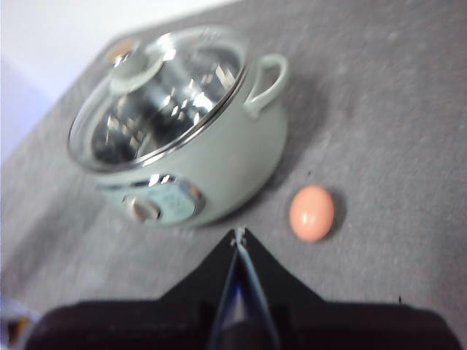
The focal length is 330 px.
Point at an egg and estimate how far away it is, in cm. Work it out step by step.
Pixel: (313, 212)
Edge pixels: (312, 184), (312, 241)
Span in pixels = 241 - 184 = 57 px
True span ≈ 5.7 cm
Depth = focal length * true span / span in pixels = 330 * 5.7 / 57 = 33.0 cm
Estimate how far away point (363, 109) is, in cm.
41.3
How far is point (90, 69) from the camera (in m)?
0.960
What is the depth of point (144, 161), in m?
0.304
